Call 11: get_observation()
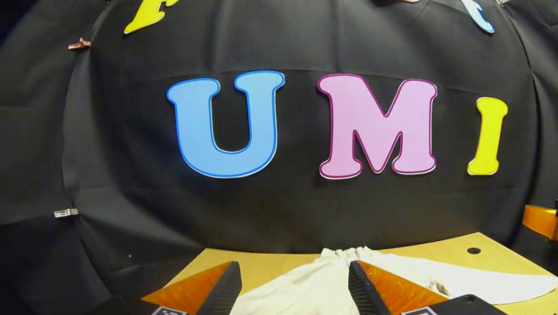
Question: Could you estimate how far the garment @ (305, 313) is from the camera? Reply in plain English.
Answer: Looks like 36.8 cm.

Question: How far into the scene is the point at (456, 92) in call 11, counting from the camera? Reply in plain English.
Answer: Somewhere near 45.8 cm.

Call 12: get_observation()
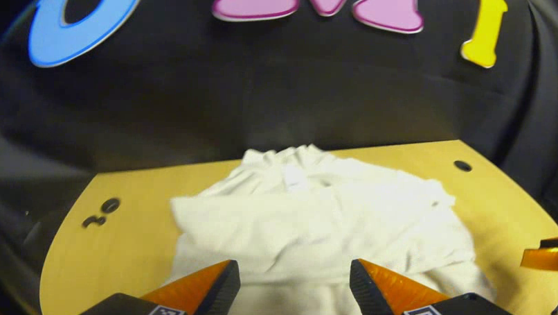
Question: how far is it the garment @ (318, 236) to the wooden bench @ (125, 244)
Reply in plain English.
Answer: That's roughly 31.6 cm.

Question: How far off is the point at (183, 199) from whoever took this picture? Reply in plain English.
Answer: 34.2 cm or so.

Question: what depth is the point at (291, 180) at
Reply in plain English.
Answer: Looks like 39.5 cm.

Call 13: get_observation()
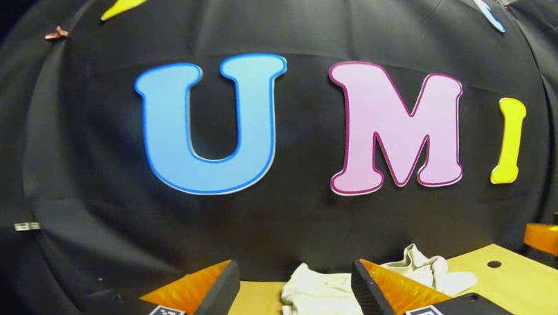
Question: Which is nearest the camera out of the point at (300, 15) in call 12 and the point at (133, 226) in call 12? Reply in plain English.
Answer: Going with the point at (300, 15) in call 12.

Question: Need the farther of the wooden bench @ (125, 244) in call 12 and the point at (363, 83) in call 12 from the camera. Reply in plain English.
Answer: The point at (363, 83) in call 12 is the more distant one.

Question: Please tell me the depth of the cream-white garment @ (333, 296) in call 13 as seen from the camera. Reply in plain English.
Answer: The camera is 41.3 cm from the cream-white garment @ (333, 296) in call 13.

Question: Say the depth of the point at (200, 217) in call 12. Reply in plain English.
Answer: The camera is 32.2 cm from the point at (200, 217) in call 12.

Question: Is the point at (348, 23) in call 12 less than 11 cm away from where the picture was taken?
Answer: no

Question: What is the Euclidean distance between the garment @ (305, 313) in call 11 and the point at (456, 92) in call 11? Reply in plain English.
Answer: It comes to 75.8 cm.

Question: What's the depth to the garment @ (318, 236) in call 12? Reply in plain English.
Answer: About 27.9 cm from the camera.

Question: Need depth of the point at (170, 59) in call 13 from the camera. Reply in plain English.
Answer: Around 39.5 cm.

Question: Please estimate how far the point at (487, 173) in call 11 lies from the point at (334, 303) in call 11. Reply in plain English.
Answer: Roughly 65.7 cm in a straight line.

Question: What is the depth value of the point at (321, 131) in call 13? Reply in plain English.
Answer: It's roughly 39.6 cm from the lens.

